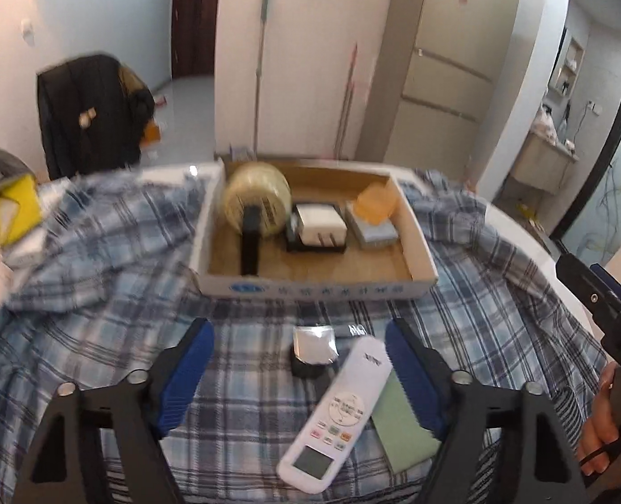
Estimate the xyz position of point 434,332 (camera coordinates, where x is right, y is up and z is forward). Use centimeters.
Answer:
(13.2, -8.6, 26.3)

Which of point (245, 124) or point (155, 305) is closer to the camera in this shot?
point (155, 305)

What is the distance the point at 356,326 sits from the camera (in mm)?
257

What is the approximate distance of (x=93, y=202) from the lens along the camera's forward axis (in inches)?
11.37

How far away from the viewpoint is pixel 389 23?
3.484 ft

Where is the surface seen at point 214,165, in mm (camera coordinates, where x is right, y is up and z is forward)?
(-155, 140, 413)

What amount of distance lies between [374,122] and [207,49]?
3249 mm

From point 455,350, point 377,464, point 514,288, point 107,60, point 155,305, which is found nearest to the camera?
point 377,464

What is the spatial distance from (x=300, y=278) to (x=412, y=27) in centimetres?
126.9

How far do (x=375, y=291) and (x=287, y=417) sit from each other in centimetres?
14.4

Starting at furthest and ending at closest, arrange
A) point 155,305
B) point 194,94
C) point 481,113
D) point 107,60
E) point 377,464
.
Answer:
point 194,94, point 481,113, point 107,60, point 155,305, point 377,464

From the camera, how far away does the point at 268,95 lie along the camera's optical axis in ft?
4.66

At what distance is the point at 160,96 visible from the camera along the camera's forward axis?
2564 mm

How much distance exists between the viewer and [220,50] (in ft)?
3.87

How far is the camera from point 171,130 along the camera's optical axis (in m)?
2.01

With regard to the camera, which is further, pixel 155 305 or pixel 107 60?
pixel 107 60

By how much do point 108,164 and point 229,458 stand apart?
147.0 centimetres

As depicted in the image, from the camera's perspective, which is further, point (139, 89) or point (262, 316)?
point (139, 89)

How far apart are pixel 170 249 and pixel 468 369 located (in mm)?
352

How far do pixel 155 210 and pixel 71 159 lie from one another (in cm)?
129.0

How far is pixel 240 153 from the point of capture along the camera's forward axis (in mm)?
1682

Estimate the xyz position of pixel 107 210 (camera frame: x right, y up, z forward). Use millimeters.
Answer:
(-255, 52, 274)

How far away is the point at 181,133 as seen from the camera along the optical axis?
198.0 cm
